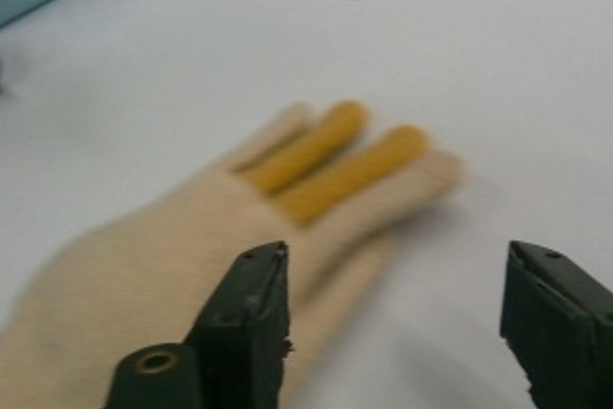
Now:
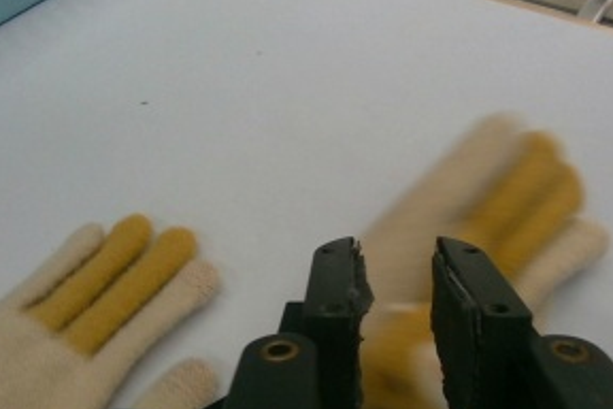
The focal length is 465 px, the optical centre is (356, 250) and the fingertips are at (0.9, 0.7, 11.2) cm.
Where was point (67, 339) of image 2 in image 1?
[279, 206]
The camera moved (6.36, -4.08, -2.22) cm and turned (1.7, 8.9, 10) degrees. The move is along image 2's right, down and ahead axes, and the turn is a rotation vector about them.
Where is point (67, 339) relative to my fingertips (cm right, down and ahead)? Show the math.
In image 1: (279, 206)
Lens distortion: small
With the camera's turn undone = (279, 206) rotated by (-1.7, -8.9, -10) degrees = (197, 239)
Shift in x = 197 - 67 = 130 px
Pixels from centre = 197 - 356 = -159 px
Depth = (focal length * move right - pixels from centre * move ahead) / shift = (465 * 6.36 - (-159) * (-2.22)) / 130 = (2957.4 - 352.98) / 130 = 2604.42 / 130 = 20.0 cm
Right of the camera ≈ -12.6 cm
Down from the camera ≈ 3.9 cm
Offset = (right, down, depth) - fingertips = (-12.6, 3.9, 20.0) - (0.9, 0.7, 11.2) = (-13.5, 3.2, 8.8) cm
Between the fingers? no
